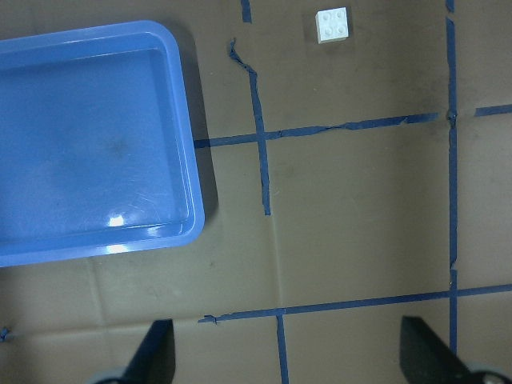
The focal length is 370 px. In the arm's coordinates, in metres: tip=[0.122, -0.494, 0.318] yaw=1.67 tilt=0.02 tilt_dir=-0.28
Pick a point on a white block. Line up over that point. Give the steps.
White block: pixel (331, 20)
Spot straight below the gripper: (269, 203)
Offset right in the image ≈ 0.073 m
Offset up in the image ≈ 0.213 m
Image right, in the arm's axes = (cos(yaw), sin(yaw)) = (cos(1.67), sin(1.67)) = (-0.099, 0.995)
Image up, in the arm's axes = (-sin(yaw), cos(yaw)) = (-0.995, -0.099)
Move = offset right × image right + offset up × image up = 0.073 × (-0.099, 0.995) + 0.213 × (-0.995, -0.099) = (-0.219, 0.052) m
New position = tip + move = (0.122, -0.494) + (-0.219, 0.052) = (-0.097, -0.442) m
Distance to move = √((-0.219)² + 0.052²) = 0.225 m
Already lined up (within 0.02 m)? 0.225 ≥ 0.02, so no
